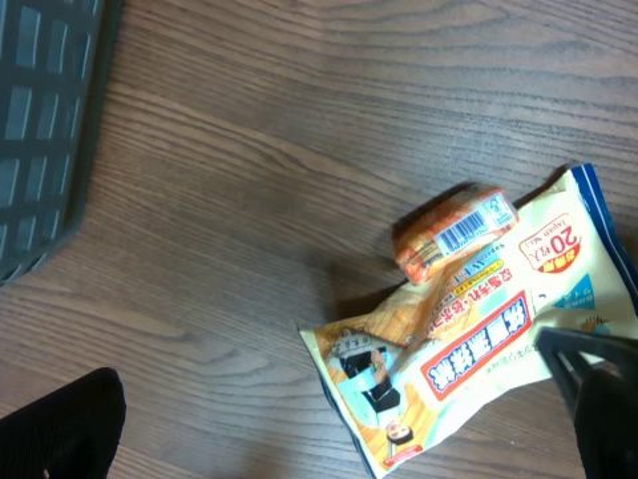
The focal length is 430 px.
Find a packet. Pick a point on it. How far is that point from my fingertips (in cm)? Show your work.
Where the fingertips would meet: pixel (338, 393), depth ≈ 9.5 cm
Packet: pixel (550, 277), depth ≈ 27.7 cm
Ahead = object depth - fingertip depth = 27.7 - 9.5 = 18.2 cm
Right of the fingertips ≈ 13.5 cm
Down from the fingertips ≈ -1.0 cm
Total distance = √(ahead² + right² + down²) = √(18.2² + 13.5² + (-1.0)²) = 22.7 cm
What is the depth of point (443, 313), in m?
0.267
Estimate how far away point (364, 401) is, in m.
0.268
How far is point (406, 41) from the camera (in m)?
0.283
